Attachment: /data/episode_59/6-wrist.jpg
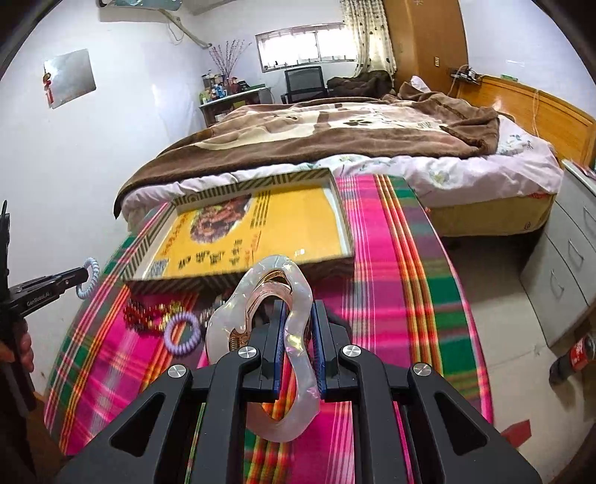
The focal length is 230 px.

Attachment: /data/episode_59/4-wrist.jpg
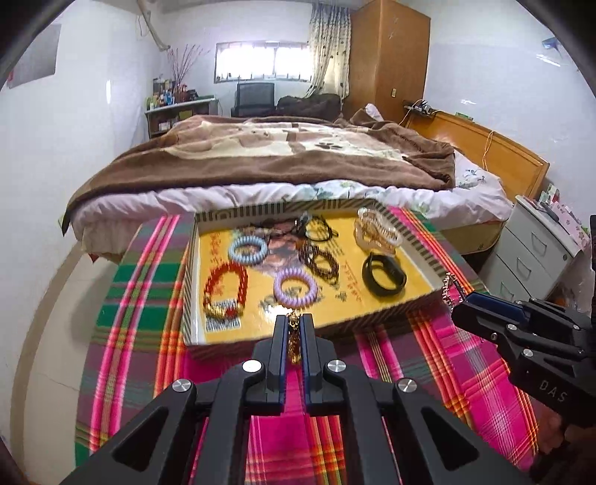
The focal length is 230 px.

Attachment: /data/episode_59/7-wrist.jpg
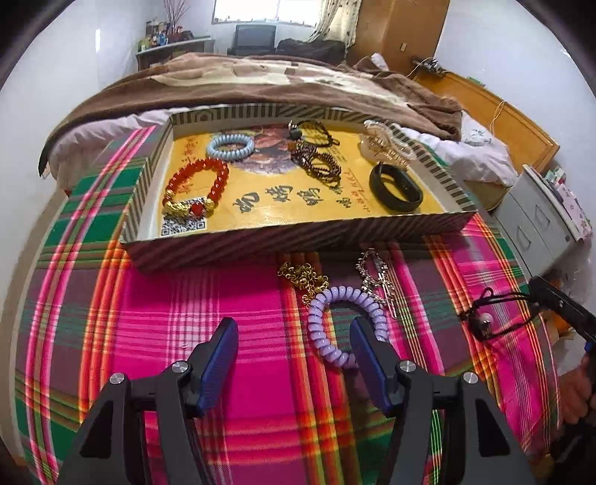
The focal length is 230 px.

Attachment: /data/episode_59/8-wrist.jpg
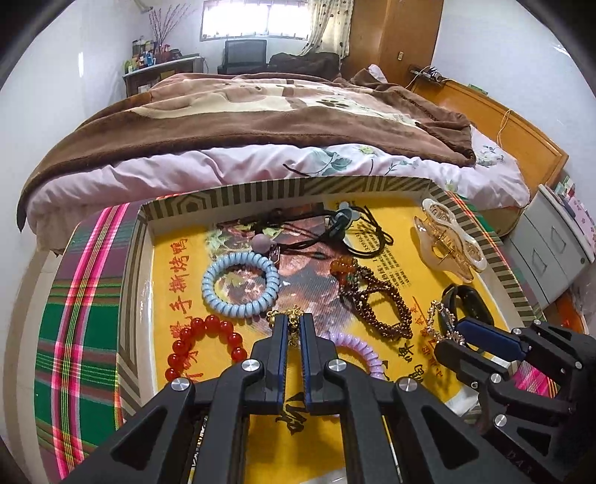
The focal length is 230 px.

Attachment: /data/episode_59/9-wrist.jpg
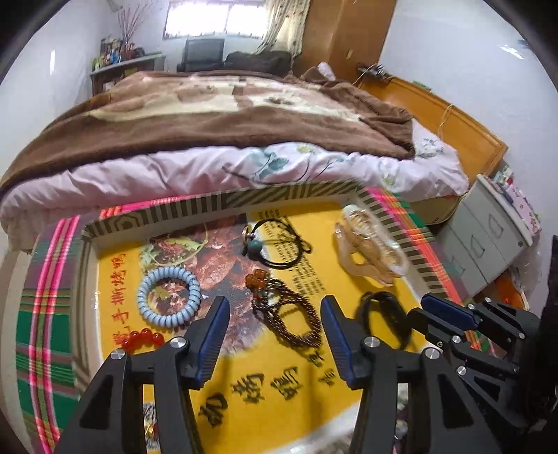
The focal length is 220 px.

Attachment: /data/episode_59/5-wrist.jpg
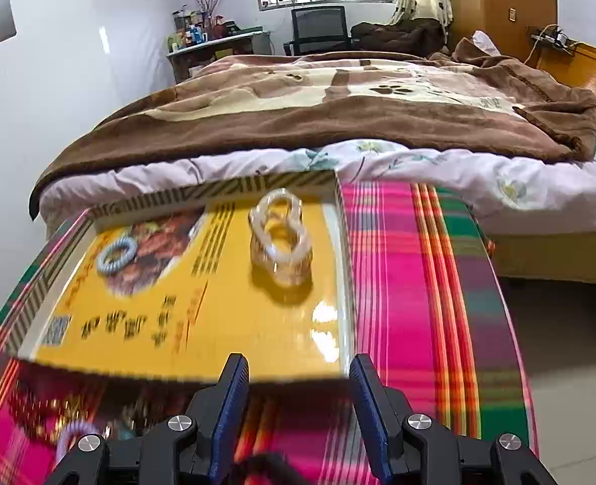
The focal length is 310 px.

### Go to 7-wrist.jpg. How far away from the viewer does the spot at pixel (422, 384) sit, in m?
Measured from the camera, the spot at pixel (422, 384) is 0.06m away.

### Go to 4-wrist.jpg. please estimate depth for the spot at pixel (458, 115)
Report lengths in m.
In camera coordinates, the spot at pixel (458, 115) has a depth of 1.19m.

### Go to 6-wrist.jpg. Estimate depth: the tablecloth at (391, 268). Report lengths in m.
The depth of the tablecloth at (391, 268) is 0.25m.

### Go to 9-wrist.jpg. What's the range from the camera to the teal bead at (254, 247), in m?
The distance between the lens and the teal bead at (254, 247) is 0.19m.

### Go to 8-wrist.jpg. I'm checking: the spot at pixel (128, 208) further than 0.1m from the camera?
yes

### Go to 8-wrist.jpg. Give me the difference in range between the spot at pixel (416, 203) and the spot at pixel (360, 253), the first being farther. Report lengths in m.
Compared with the spot at pixel (360, 253), the spot at pixel (416, 203) is farther from the lens by 0.07m.

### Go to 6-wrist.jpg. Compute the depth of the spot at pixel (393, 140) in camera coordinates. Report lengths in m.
The spot at pixel (393, 140) has a depth from the camera of 0.74m.

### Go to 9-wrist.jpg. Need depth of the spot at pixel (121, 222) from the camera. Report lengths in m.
In camera coordinates, the spot at pixel (121, 222) has a depth of 0.16m.

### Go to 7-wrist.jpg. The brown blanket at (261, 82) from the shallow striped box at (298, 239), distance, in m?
The distance of the brown blanket at (261, 82) from the shallow striped box at (298, 239) is about 0.78m.

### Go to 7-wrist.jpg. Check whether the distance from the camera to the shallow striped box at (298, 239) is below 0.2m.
yes

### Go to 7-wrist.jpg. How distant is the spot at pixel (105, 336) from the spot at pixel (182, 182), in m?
The straight-line distance between the spot at pixel (182, 182) and the spot at pixel (105, 336) is 0.15m.

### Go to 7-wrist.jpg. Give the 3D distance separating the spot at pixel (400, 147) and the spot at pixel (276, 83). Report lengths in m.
Between the spot at pixel (400, 147) and the spot at pixel (276, 83), the distance is 0.63m.

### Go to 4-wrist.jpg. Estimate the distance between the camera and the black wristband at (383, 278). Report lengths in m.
Relative to the camera, the black wristband at (383, 278) sits at a depth of 0.30m.

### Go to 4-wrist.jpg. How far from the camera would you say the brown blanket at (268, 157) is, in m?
The image puts the brown blanket at (268, 157) at a depth of 0.80m.

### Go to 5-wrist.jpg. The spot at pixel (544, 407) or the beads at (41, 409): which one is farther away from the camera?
Comparing the spot at pixel (544, 407) with the beads at (41, 409), the object at greater depth is the spot at pixel (544, 407).

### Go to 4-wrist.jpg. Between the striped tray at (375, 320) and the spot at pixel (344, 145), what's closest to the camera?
In the depth comparison of the striped tray at (375, 320) and the spot at pixel (344, 145), the closer one is the striped tray at (375, 320).

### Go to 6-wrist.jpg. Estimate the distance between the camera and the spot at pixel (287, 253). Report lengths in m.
Relative to the camera, the spot at pixel (287, 253) sits at a depth of 0.29m.

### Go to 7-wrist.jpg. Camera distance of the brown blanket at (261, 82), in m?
The brown blanket at (261, 82) lies at roughly 0.62m from the camera.

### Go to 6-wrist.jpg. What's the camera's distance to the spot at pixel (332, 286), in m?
Along the camera's viewing axis, the spot at pixel (332, 286) is 0.25m out.

